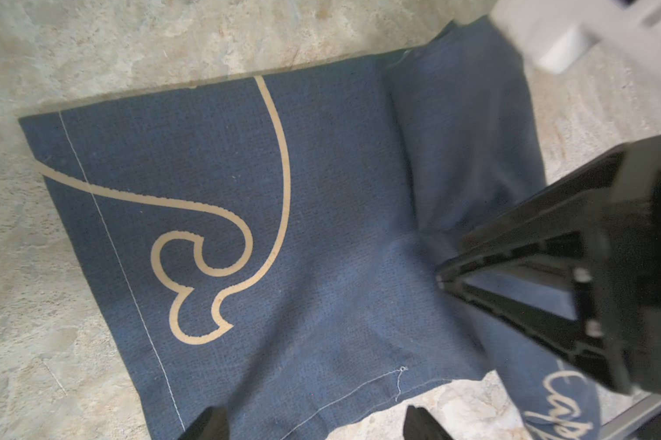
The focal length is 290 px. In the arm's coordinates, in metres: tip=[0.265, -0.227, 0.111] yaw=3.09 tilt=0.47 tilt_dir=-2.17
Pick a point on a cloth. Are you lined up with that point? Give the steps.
Cloth: pixel (266, 206)
Where the gripper would land: (284, 316)
Error right in the image ≈ -0.010 m
Error up in the image ≈ 0.066 m
Image right, in the arm's axes = (cos(yaw), sin(yaw)) = (cos(3.09), sin(3.09)) = (-0.999, 0.052)
Image up, in the arm's axes = (-sin(yaw), cos(yaw)) = (-0.052, -0.999)
Move = error right × image right + error up × image up = -0.010 × (-0.999, 0.052) + 0.066 × (-0.052, -0.999) = (0.007, -0.066) m
Target = tip + move = (0.265, -0.227) + (0.007, -0.066) = (0.272, -0.293) m
Length of the move = √(0.007² + (-0.066)²) = 0.066 m
Lined up (within 0.02 m)? 0.066 ≥ 0.02, so no
